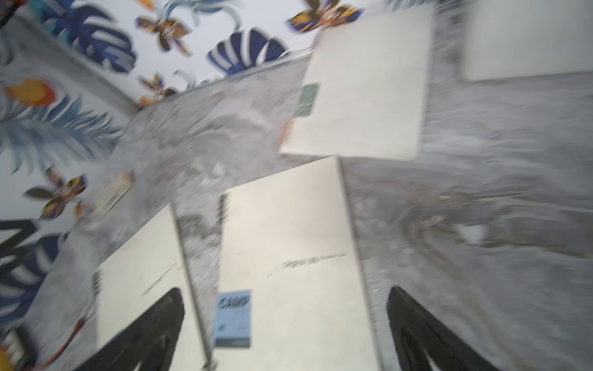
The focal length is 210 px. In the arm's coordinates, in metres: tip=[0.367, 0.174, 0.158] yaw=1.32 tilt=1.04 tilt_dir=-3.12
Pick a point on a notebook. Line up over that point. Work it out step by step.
Notebook: at (289, 255)
Where the gripper would land: (347, 305)
Error right in the image ≈ -0.065 m
Error up in the image ≈ 0.051 m
Image right, in the arm's axes = (cos(yaw), sin(yaw)) = (cos(1.32), sin(1.32)) = (0.248, 0.969)
Image up, in the arm's axes = (-sin(yaw), cos(yaw)) = (-0.969, 0.248)
Move = error right × image right + error up × image up = -0.065 × (0.248, 0.969) + 0.051 × (-0.969, 0.248) = (-0.066, -0.050) m
Target = tip + move = (0.367, 0.174) + (-0.066, -0.050) = (0.301, 0.124) m
Length of the move = √((-0.066)² + (-0.050)²) = 0.083 m
Already lined up (within 0.02 m)? 0.083 ≥ 0.02, so no
